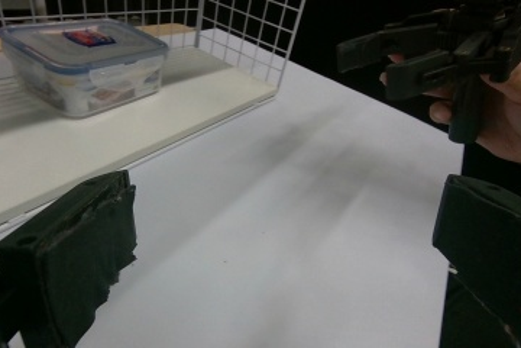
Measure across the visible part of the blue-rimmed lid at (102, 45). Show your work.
Actual size ≈ 12.4 cm
Endpoints: (22, 51), (162, 41)
Size in the image = √((162 − 22)² + (51 − 41)²) = 140 px
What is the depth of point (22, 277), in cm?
5.6
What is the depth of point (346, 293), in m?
0.219
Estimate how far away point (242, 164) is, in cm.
30.6
